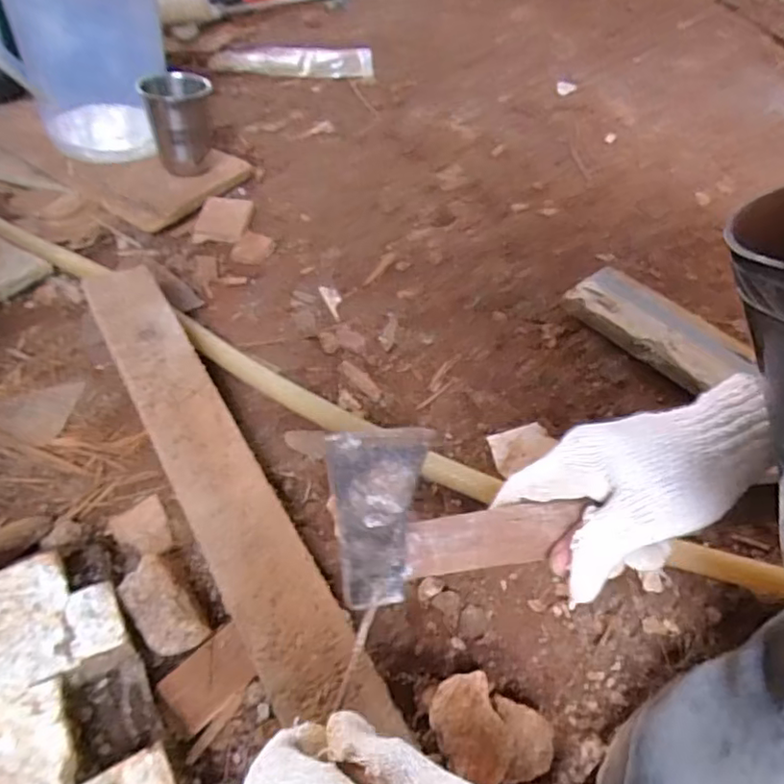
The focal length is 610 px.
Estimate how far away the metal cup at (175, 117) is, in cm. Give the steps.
Edges: (169, 71), (202, 172)
Real size ≈ 12.1 cm
Size in pixels = √((202 − 169)² + (172 − 71)²) = 106 px
Depth = focal length × real size ÷ size in pixels = 610 × 12.1 ÷ 106 = 69.6 cm
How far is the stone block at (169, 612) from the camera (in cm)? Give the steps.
Edges: (141, 557), (193, 649)
Real size ≈ 6.5 cm
Size in pixels = √((193 − 141)² + (649 − 557)²) = 106 px
Depth = focal length × real size ÷ size in pixels = 610 × 6.5 ÷ 106 = 37.4 cm
